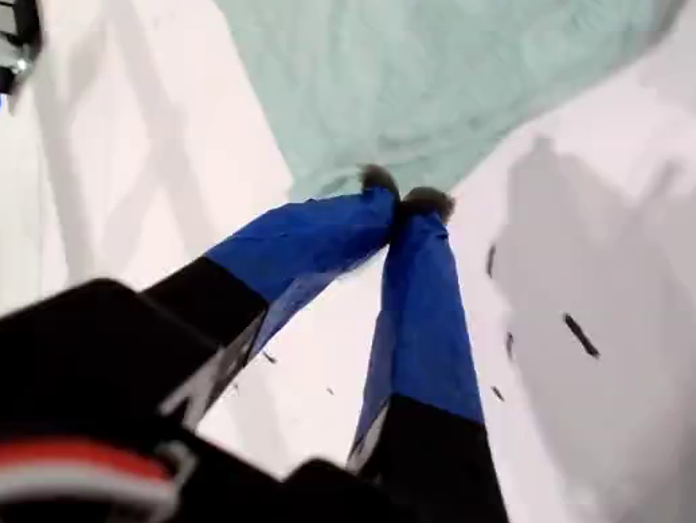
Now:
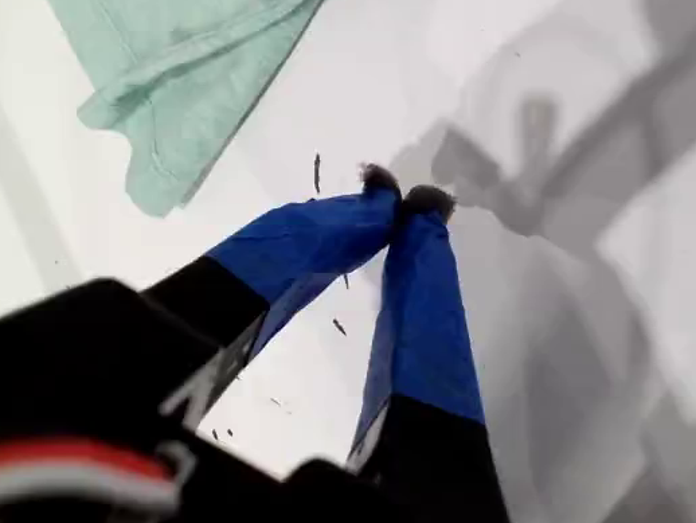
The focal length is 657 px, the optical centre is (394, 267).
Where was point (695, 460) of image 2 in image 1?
out of view
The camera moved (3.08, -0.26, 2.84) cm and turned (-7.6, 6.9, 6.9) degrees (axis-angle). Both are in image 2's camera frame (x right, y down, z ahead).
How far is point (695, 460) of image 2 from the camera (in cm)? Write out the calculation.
Same point in image 1: out of view, so can't triangulate
Depth ≈ 15.9 cm
